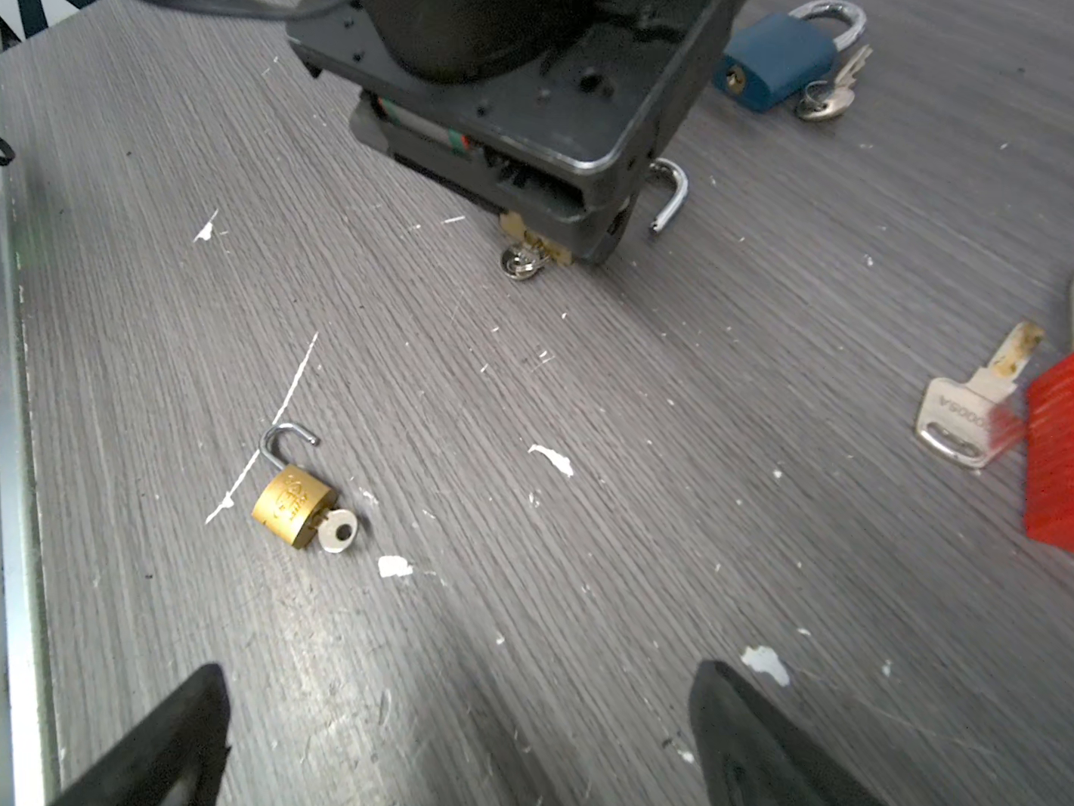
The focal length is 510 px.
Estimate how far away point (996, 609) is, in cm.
12.7
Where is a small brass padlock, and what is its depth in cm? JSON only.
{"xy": [297, 498], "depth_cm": 16.8}
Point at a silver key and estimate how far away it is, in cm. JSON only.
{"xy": [967, 423], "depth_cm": 14.5}
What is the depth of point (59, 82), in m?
0.363
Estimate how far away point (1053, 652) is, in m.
0.121
